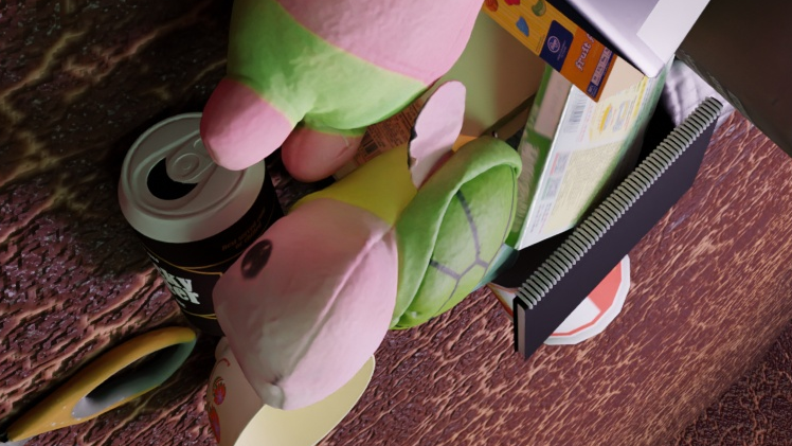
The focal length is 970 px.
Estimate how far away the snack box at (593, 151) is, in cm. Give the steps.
Opposite edges: (667, 65), (508, 244)
Physical size: about 15.9 cm
Size in pixels = sqrt((667 - 508)^2 + (244 - 65)^2) = 239 px
Depth = focal length * physical size / size in pixels = 970 * 15.9 / 239 = 64.5 cm
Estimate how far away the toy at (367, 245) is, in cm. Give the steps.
Opposite edges: (242, 372), (512, 147)
Physical size: about 18.3 cm
Size in pixels = sqrt((512 - 242)^2 + (372 - 147)^2) = 351 px
Depth = focal length * physical size / size in pixels = 970 * 18.3 / 351 = 50.6 cm
